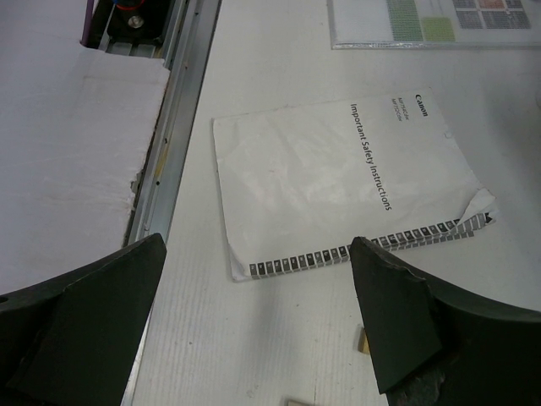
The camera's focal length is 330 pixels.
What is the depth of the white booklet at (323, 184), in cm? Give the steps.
Actual size ~ 25.7 cm
Edge pixels: (223, 200), (467, 163)
Size in the image = sqrt((467 - 223)**2 + (200 - 163)**2) = 247 px
Depth = focal length * actual size / size in the image = 330 * 25.7 / 247 = 34.3 cm
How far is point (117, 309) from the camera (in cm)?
10.6
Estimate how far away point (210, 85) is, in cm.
39.0
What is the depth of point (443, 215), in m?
0.307
